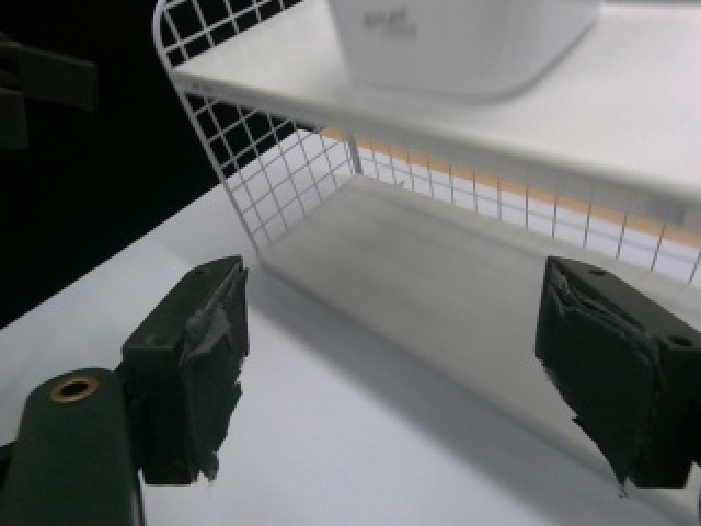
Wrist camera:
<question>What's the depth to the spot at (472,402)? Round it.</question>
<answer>33cm</answer>
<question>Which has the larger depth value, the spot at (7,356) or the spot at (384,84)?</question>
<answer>the spot at (7,356)</answer>
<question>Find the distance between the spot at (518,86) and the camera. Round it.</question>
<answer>21cm</answer>
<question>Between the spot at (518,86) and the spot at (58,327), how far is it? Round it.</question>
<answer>49cm</answer>
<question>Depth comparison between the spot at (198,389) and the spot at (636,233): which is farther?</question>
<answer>the spot at (636,233)</answer>
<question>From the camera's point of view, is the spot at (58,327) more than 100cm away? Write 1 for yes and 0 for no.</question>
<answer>0</answer>
